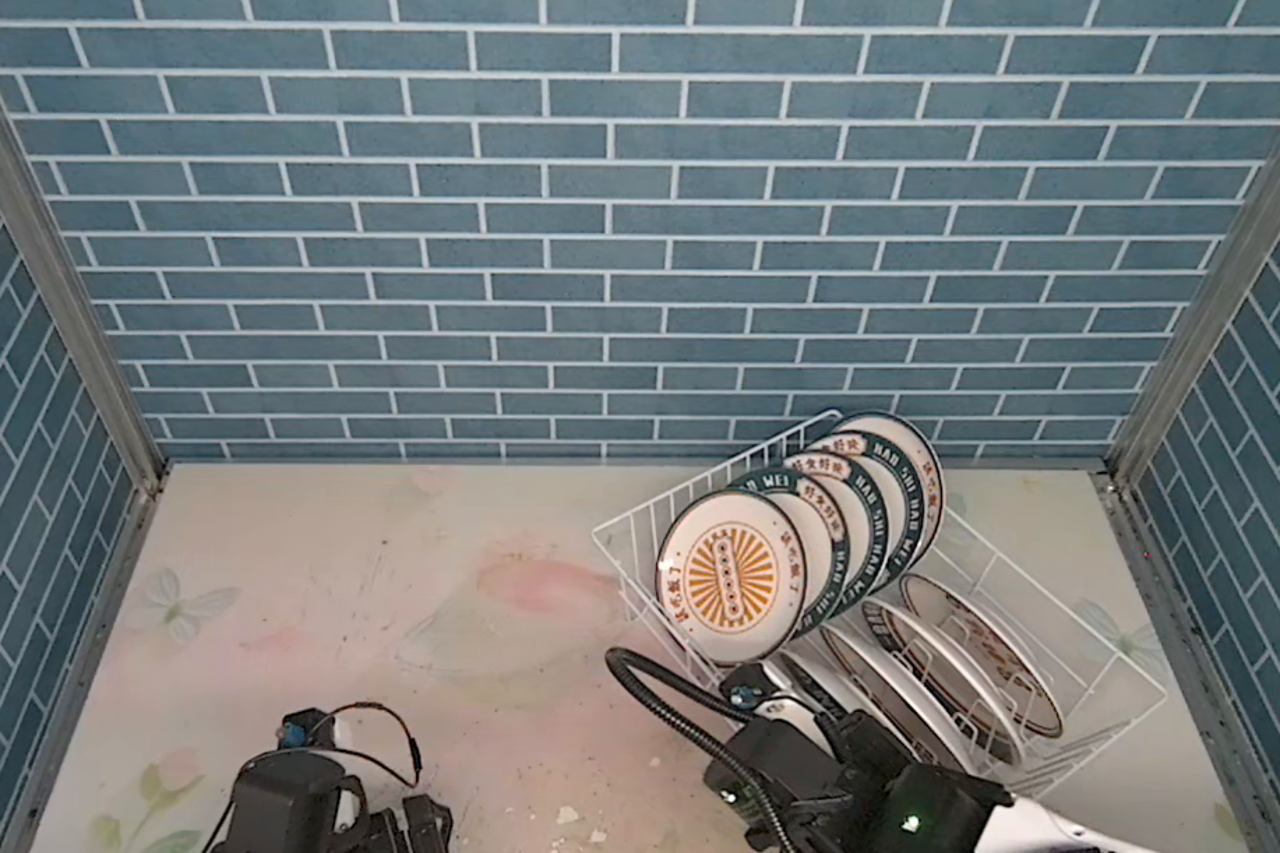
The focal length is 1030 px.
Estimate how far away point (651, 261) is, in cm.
105.5
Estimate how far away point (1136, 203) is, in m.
1.011
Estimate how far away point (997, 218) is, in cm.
102.5
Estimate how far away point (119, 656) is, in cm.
106.4
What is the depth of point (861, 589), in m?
1.025
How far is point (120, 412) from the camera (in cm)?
118.2
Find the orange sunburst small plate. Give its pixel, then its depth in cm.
(733, 571), 103.5 cm
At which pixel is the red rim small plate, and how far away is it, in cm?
(933, 501), 102.9 cm
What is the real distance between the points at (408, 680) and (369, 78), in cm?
56.6
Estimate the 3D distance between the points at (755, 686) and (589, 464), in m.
0.593
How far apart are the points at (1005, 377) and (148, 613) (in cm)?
98.7
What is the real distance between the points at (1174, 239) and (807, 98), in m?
0.426
